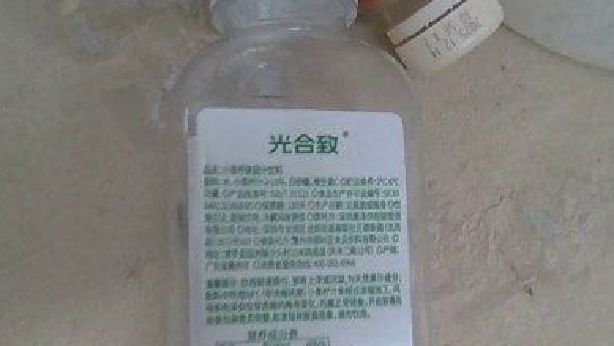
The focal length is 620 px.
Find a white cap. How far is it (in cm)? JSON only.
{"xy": [463, 15], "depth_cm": 17.6}
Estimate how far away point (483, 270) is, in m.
0.203
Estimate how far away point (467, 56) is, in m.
0.209
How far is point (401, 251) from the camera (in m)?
0.153
